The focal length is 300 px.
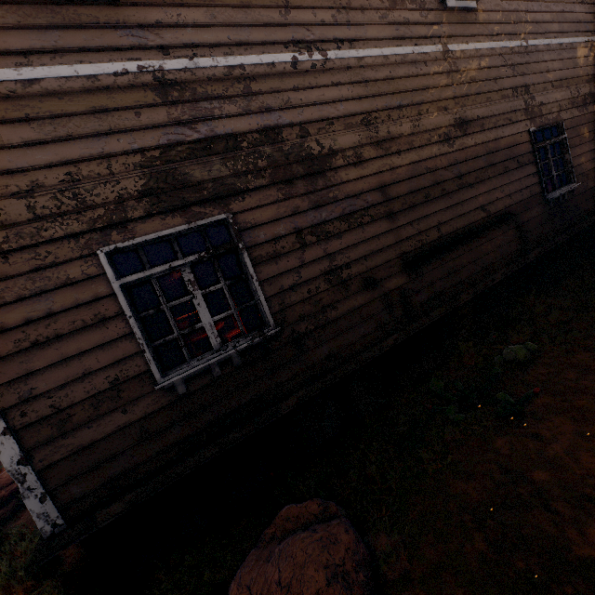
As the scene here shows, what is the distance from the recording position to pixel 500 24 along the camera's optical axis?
19.0 feet

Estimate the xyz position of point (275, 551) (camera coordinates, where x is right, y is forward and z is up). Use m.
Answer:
(-0.20, 2.66, -2.27)

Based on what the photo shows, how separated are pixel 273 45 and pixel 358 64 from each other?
1.30m

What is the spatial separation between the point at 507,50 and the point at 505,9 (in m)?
0.79

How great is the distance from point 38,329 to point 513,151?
8.03 meters

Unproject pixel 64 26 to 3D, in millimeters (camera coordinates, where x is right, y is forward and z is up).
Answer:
(-2215, 2830, 2578)

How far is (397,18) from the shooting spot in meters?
4.63

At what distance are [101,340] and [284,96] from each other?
3.58m

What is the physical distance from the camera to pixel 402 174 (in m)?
4.63

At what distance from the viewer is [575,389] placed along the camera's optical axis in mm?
3553

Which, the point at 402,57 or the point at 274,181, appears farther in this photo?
the point at 402,57

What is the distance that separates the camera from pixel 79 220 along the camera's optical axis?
2.86 meters

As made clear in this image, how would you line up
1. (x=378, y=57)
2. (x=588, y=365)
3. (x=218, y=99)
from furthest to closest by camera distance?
1. (x=378, y=57)
2. (x=588, y=365)
3. (x=218, y=99)

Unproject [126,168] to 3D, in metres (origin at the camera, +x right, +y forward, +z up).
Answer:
(-1.75, 3.05, 1.32)

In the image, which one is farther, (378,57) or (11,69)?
(378,57)

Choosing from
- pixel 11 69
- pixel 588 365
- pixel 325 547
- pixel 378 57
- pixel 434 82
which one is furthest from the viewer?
pixel 434 82

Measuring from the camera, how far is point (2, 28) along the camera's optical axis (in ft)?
8.67

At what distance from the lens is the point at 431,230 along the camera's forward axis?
16.1 feet

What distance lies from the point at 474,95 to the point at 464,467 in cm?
610

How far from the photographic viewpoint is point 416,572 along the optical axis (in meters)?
2.34

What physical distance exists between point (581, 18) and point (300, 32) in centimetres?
816

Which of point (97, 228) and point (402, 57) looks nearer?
point (97, 228)

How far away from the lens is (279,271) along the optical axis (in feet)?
12.2
